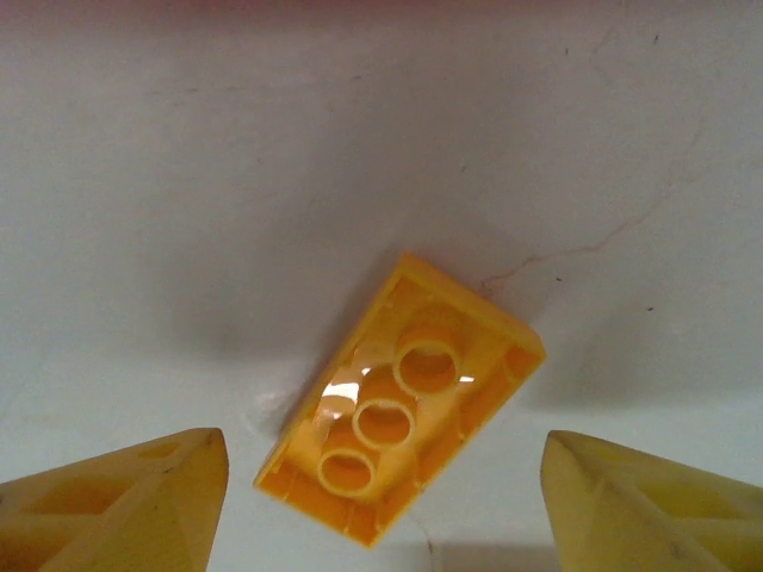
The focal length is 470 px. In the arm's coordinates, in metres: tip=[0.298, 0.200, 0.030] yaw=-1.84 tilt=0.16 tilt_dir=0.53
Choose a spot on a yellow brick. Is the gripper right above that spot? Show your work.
Yellow brick: at (399, 399)
Going straight down, the gripper lands at: (387, 445)
Offset right in the image ≈ 0.002 m
Offset up in the image ≈ 0.011 m
Image right, in the arm's axes = (cos(yaw), sin(yaw)) = (cos(-1.84), sin(-1.84)) = (-0.266, -0.964)
Image up, in the arm's axes = (-sin(yaw), cos(yaw)) = (0.964, -0.266)
Move = offset right · image right + offset up · image up = 0.002 · (-0.266, -0.964) + 0.011 · (0.964, -0.266) = (0.010, -0.005) m
Goal = tip + move = (0.298, 0.200) + (0.010, -0.005) = (0.308, 0.195) m
Distance to move = √(0.010² + (-0.005)²) = 0.011 m
Lined up (within 0.02 m)? 0.011 < 0.02, so yes
